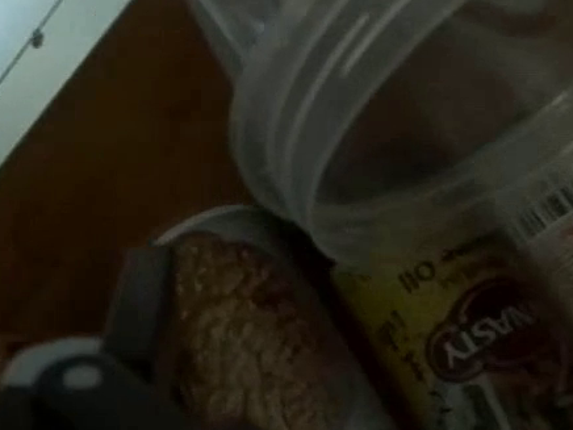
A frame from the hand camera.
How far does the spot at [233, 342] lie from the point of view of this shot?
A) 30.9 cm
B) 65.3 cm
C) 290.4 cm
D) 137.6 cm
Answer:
A
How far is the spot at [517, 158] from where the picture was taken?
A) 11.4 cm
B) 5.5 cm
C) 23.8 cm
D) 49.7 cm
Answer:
C
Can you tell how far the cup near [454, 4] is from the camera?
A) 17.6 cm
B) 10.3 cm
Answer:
A
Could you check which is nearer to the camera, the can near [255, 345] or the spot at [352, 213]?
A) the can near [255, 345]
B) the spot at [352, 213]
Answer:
B
